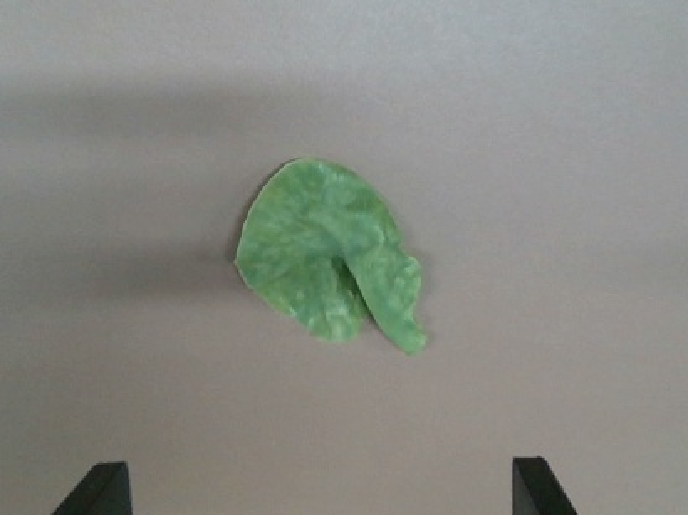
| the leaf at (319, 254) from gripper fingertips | 24.0 cm |
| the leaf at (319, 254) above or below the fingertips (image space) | above |
